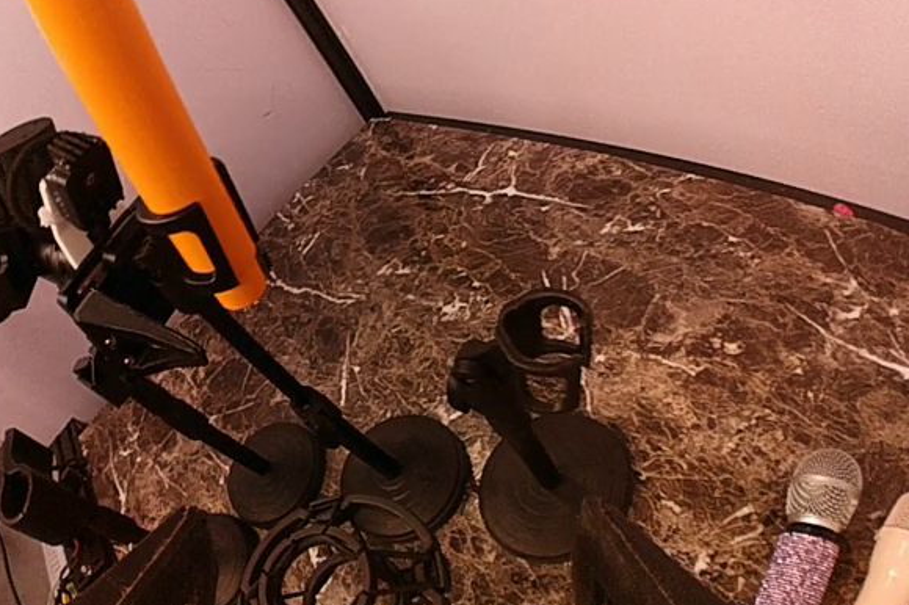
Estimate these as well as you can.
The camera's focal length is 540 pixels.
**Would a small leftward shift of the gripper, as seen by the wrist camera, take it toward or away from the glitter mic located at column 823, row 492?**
Away from.

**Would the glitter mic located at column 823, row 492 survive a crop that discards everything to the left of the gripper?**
Yes.

